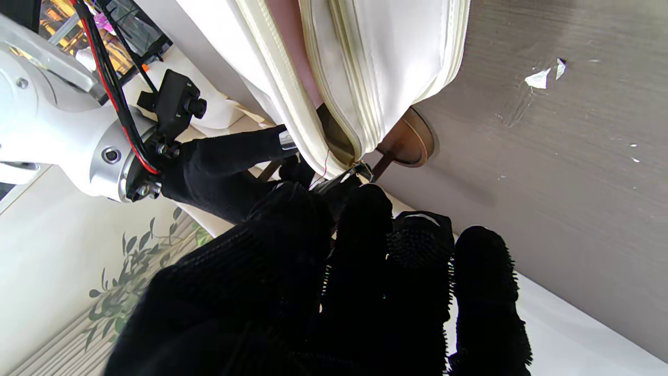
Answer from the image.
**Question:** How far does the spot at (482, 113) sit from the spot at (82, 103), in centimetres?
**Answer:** 30.6 cm

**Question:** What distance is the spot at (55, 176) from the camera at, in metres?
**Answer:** 0.796 m.

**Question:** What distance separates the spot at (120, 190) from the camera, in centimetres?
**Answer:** The depth is 21.9 cm.

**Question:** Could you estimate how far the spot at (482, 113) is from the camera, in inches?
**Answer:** Close to 9.0 in.

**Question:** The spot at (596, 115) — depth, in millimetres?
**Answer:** It's about 165 mm away.

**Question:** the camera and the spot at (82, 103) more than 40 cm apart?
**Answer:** No.

